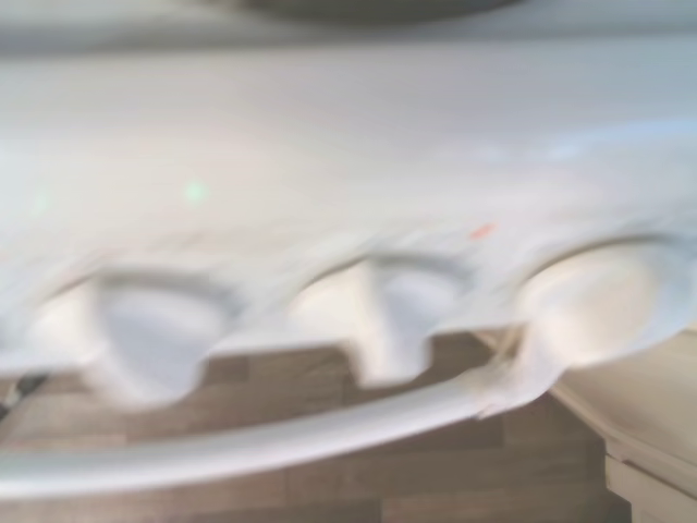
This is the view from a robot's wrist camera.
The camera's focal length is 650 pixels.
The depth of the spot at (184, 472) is 27.0 centimetres.
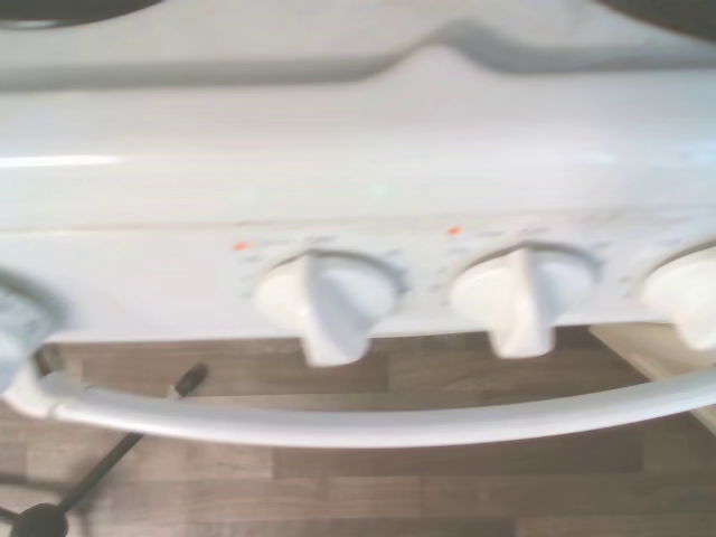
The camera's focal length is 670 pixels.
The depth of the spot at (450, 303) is 26.0 centimetres.
